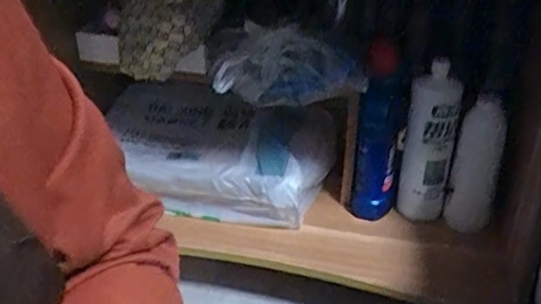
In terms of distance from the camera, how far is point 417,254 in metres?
0.836

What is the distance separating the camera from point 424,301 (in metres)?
0.763

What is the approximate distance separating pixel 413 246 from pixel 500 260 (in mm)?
132

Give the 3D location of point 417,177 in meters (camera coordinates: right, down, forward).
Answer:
(0.234, 0.041, 0.878)

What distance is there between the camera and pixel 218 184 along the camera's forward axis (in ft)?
2.902

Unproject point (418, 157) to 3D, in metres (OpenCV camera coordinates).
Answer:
(0.230, 0.009, 0.857)

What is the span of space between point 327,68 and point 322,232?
0.271 meters

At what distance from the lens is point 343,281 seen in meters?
0.819

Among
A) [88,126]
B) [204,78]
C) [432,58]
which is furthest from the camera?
[204,78]

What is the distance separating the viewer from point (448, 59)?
743mm

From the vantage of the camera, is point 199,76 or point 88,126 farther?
point 199,76

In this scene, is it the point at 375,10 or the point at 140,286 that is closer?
the point at 140,286

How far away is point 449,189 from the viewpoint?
2.820 ft

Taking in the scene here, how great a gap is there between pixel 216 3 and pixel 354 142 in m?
0.308

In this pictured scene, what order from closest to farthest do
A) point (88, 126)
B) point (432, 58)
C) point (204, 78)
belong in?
point (88, 126), point (432, 58), point (204, 78)

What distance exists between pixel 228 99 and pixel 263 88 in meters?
0.217

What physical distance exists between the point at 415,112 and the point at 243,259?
343 mm

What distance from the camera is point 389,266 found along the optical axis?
83.1 centimetres

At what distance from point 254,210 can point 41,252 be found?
66.3 centimetres

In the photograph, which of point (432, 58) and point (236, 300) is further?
point (236, 300)

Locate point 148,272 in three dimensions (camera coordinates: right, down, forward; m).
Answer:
(-0.068, 0.067, 0.307)

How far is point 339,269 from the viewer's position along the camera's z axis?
2.686 feet

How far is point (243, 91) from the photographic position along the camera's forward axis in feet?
2.758
